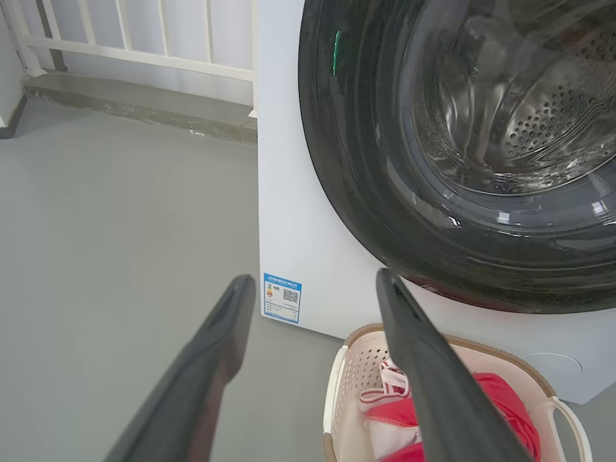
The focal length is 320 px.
[request] Which is farther away in this picture, the surface at (x=467, y=24) or the surface at (x=398, y=389)?
A: the surface at (x=398, y=389) B: the surface at (x=467, y=24)
[reply] A
[request] Which is farther away in this picture, the surface at (x=424, y=231) or the surface at (x=377, y=355)?
A: the surface at (x=377, y=355) B: the surface at (x=424, y=231)
[reply] A
[request] How far into the scene is the surface at (x=470, y=280), counting from the camera?
A: 0.733m B: 0.340m C: 0.157m D: 1.580m
[reply] B
[request] Estimate depth: the surface at (x=280, y=167).
A: 0.369m B: 0.194m
[reply] A
[request] If I'm looking through this camera, how far away is the surface at (x=501, y=383)?
A: 0.216m B: 1.056m C: 0.367m D: 0.622m
[reply] C
